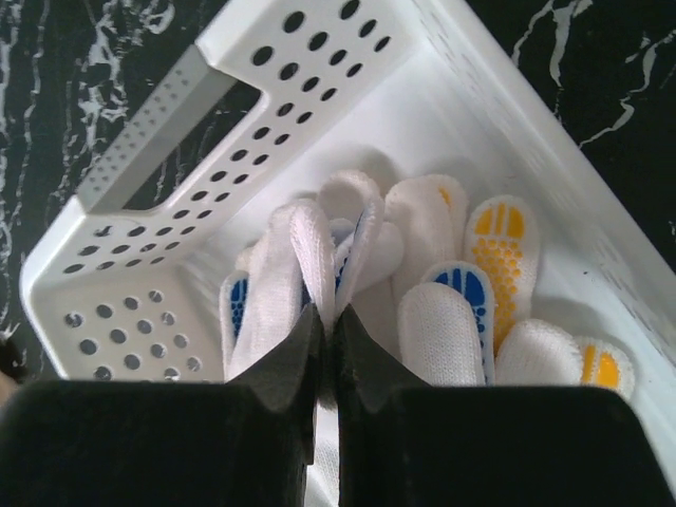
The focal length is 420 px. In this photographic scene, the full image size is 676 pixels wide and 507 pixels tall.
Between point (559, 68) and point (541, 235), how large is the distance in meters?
0.066

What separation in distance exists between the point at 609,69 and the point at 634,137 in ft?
0.091

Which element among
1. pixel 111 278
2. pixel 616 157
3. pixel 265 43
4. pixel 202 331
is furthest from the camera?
pixel 202 331

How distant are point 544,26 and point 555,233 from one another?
8.2 cm

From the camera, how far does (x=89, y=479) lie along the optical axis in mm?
29

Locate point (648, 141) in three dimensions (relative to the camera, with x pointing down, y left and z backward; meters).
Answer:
(-0.044, -0.116, -0.153)

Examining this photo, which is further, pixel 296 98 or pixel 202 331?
pixel 202 331

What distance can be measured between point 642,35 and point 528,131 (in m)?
0.101

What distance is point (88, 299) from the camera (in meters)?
0.203

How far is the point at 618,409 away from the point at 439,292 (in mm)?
125

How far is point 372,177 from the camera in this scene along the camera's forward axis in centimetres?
19.6

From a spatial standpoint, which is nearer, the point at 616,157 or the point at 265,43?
the point at 265,43

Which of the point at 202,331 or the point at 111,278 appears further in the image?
the point at 202,331

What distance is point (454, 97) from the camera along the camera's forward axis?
17.5 cm

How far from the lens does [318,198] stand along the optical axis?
190mm

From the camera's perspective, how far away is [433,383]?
15.4 cm

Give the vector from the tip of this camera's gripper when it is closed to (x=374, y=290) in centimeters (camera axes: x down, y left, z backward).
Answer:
(-0.6, -1.7, -2.3)

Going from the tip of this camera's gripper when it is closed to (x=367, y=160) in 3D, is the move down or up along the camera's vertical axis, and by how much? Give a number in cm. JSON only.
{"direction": "up", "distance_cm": 6.6}

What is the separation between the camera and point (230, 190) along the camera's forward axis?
206 millimetres

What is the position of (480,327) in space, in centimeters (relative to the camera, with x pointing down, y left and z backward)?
(2.7, -5.5, -16.0)

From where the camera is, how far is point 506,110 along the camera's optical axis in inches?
4.00

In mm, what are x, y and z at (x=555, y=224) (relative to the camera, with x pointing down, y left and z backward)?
(-14, -87, -166)

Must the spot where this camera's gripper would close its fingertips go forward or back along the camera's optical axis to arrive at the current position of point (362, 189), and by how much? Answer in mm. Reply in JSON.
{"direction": "forward", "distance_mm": 33}

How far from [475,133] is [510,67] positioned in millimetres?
82

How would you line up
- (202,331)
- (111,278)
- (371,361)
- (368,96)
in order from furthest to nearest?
(202,331)
(111,278)
(368,96)
(371,361)

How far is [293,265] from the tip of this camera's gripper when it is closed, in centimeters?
2.8

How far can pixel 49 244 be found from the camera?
174 mm
